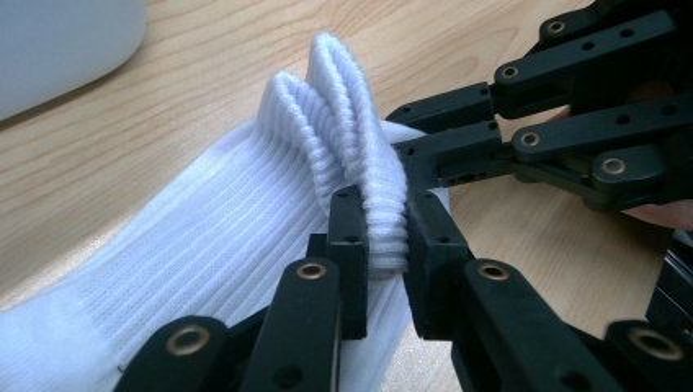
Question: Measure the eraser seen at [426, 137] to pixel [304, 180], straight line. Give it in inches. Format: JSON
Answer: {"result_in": null}

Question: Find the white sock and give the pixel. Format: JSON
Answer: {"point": [203, 245]}

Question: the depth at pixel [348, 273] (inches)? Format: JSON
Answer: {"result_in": 3.2}

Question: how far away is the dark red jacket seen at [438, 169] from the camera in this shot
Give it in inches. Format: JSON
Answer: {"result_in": null}

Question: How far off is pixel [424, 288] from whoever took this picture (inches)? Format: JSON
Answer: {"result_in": 3.2}

